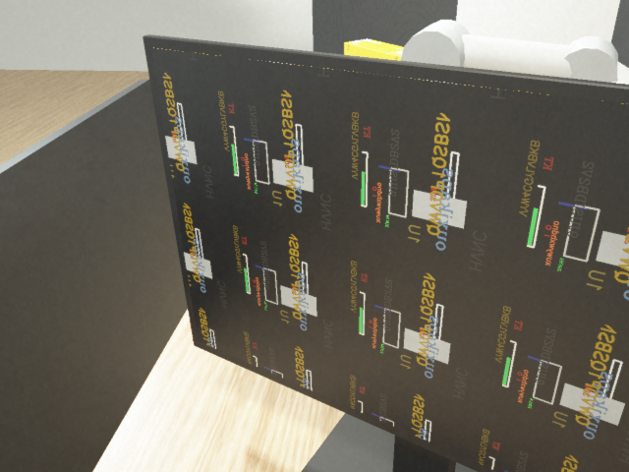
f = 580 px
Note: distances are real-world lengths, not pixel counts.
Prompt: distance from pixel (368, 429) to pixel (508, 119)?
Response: It comes to 40.3 cm.

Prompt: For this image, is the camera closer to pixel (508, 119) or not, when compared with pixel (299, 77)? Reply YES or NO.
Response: YES

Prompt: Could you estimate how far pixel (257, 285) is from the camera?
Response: 55.2 cm from the camera.

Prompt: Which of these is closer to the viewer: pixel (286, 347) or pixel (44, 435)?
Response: That would be pixel (286, 347).

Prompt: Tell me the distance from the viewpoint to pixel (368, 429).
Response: Approximately 63.5 cm.

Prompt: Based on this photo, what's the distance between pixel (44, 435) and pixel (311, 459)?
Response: They're about 60.7 cm apart.

